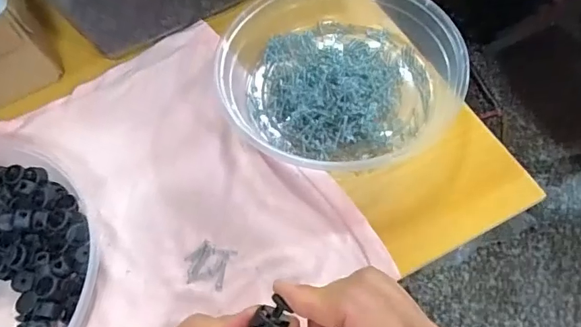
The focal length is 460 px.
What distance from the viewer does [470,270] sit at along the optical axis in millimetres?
846

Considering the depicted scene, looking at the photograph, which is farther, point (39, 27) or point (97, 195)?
point (39, 27)

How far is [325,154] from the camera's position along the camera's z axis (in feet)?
1.215

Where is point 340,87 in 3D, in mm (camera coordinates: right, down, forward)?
(42, -64, 383)

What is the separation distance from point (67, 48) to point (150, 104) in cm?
12.4

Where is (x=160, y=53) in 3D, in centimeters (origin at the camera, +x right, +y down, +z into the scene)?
(-12.8, -10.8, 45.8)

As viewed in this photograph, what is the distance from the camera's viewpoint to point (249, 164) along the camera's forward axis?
37.7 centimetres

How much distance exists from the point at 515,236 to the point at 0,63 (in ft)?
2.817

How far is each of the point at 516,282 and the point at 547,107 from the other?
40.7 cm

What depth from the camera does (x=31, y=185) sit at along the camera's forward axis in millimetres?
366

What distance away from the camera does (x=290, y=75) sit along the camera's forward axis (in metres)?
0.403

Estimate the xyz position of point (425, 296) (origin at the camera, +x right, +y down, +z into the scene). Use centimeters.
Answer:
(25.1, 24.6, 83.4)

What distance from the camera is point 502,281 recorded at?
83.3 centimetres

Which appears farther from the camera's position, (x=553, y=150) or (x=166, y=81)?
(x=553, y=150)

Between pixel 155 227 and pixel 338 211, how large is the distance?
0.144 metres

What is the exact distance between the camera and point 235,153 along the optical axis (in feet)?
1.256

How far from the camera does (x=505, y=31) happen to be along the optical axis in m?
1.051

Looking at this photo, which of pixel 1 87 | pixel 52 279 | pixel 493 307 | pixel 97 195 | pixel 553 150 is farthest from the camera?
pixel 553 150

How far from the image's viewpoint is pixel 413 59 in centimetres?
41.8

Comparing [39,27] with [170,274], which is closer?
[170,274]

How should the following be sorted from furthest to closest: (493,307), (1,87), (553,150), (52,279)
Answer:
(553,150) > (493,307) > (1,87) > (52,279)

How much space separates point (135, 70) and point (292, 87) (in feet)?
0.538

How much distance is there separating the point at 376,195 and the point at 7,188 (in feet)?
0.945
